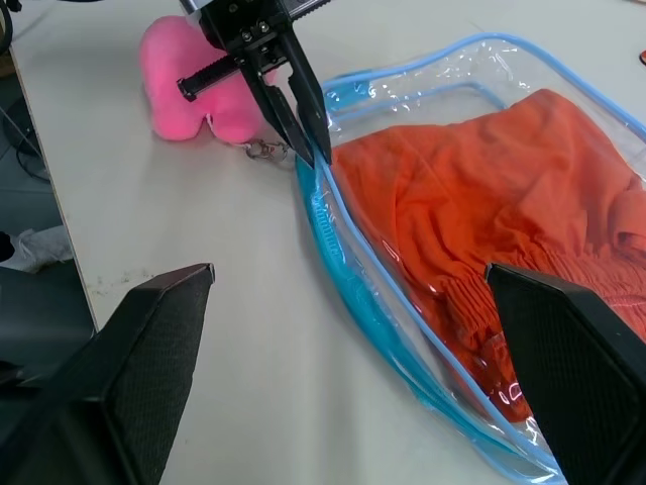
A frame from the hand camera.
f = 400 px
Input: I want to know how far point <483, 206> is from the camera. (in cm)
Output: 24.5 centimetres
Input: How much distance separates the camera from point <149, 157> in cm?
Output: 29.4 centimetres
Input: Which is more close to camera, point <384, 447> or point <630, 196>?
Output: point <384, 447>
